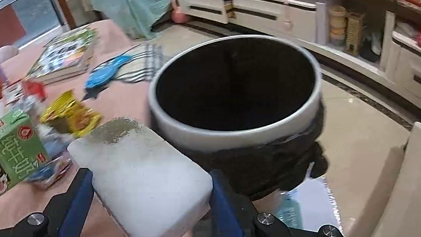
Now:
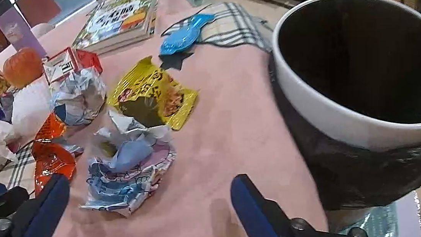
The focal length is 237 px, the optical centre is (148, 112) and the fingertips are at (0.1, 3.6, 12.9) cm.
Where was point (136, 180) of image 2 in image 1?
[49, 166]
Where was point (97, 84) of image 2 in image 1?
[37, 108]
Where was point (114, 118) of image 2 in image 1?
[40, 128]
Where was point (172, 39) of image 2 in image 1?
[96, 76]
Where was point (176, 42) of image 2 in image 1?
[97, 78]
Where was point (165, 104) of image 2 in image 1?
[75, 122]
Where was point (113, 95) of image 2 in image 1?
[44, 115]
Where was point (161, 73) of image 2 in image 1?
[74, 102]
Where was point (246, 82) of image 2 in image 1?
[135, 108]
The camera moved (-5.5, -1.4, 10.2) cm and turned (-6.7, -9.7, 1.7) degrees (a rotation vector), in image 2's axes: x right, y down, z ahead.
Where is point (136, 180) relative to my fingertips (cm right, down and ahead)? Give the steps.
Same point in image 1: (49, 166)
Lens distortion: large, but it mostly cancels out here
Corrected for the turn = (49, 166) rotated by (6.7, 9.7, -1.7) degrees = (96, 138)
Shift in y = 138 − 180 = -42 px
Pixels from centre = 138 − 112 = 26 px
Depth = (focal length × move down − pixels from centre × move ahead) / shift = (237 × (-1.4) − 26 × 10.2) / (-42) = (-331.8 − 265.2) / (-42) = -597 / (-42) = 14.2 cm
Right of the camera = (x − centre x) × depth / focal length = (136 − 148) × 14.2 / 237 = -0.7 cm
Down from the camera = (y − centre y) × depth / focal length = (180 − 112) × 14.2 / 237 = 4.1 cm
From the fingertips = (right, down, depth) − fingertips = (-0.7, 4.1, 14.2) − (0.1, 3.6, 12.9) = (-0.8, 0.5, 1.3) cm
Would the fingertips close on that exact spot? maybe
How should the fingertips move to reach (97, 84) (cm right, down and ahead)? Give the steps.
Same point in image 1: (37, 108)
Lens distortion: too large to triangulate
Depth by eye ≈ 24.6 cm
Right of the camera = (x − centre x) × depth / focal length = (97 − 148) × 24.6 / 237 = -5.3 cm
Down from the camera = (y − centre y) × depth / focal length = (84 − 112) × 24.6 / 237 = -2.9 cm
From the fingertips = (right, down, depth) − fingertips = (-5.3, -2.9, 24.6) − (0.1, 3.6, 12.9) = (-5.4, -6.5, 11.7) cm
Would the fingertips close on that exact spot? no
